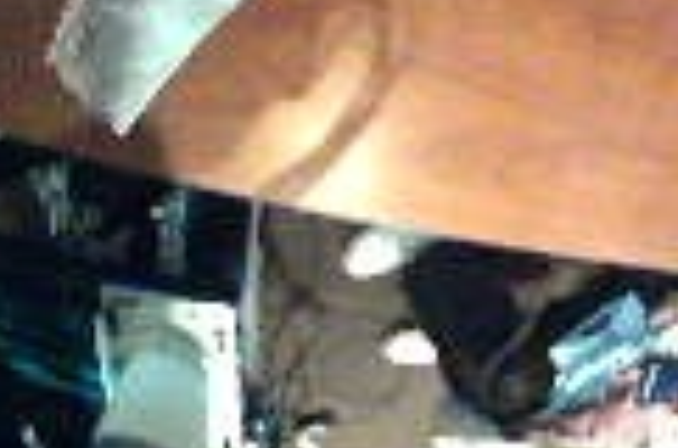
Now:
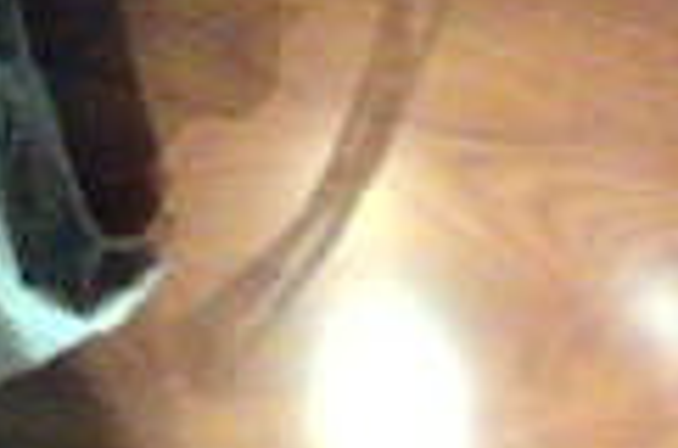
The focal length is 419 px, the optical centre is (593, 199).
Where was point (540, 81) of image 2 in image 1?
out of view
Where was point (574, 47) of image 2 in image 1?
out of view
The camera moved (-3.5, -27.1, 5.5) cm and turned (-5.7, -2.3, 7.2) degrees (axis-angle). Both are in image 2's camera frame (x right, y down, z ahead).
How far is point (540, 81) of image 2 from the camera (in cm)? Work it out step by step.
In image 1: out of view, so can't triangulate
Estimated depth ≈ 17.7 cm
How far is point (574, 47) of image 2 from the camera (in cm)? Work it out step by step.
In image 1: out of view, so can't triangulate
Estimated depth ≈ 18.1 cm
